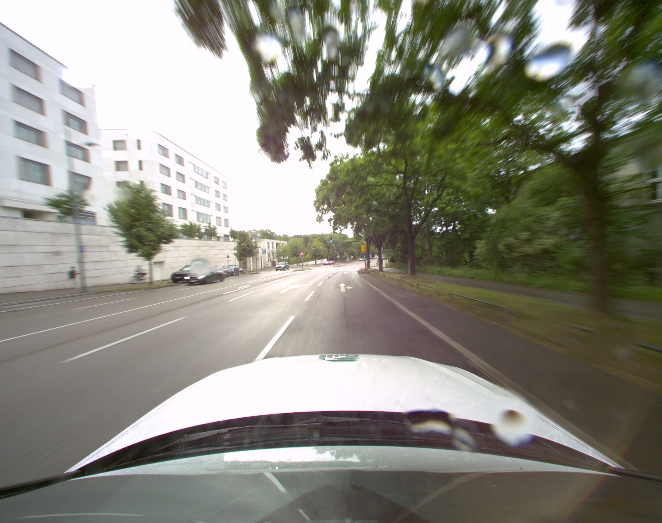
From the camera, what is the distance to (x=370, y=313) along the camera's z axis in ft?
23.6

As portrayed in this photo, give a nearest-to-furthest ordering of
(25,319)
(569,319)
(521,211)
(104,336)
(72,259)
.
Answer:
(569,319)
(104,336)
(25,319)
(521,211)
(72,259)

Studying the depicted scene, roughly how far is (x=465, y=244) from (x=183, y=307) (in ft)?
87.8

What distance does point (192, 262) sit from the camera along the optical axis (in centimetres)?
3687

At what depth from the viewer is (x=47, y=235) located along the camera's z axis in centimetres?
1844

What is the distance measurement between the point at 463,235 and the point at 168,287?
87.7 feet

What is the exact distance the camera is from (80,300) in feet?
45.5

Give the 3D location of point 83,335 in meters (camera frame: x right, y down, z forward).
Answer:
(-5.89, 1.75, 5.78)

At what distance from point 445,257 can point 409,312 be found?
2203 centimetres

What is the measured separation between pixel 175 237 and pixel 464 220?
85.1 feet

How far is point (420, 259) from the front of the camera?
3189cm

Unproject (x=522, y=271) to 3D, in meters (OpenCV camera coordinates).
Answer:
(10.27, 0.63, 13.59)

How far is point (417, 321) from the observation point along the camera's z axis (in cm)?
618

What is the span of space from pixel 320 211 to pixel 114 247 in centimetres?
2063

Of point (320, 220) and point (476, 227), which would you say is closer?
point (476, 227)

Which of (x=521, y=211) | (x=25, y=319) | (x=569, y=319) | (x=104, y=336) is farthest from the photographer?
(x=521, y=211)

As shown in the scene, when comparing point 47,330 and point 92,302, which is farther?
point 92,302

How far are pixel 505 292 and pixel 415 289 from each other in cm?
356

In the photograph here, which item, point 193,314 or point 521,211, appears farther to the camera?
point 521,211

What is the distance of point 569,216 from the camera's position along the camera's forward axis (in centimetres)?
1280

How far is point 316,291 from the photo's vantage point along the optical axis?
13.0m

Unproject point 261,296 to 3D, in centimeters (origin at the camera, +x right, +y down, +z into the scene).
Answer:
(-355, 169, 1179)

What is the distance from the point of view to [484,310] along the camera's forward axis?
20.4ft
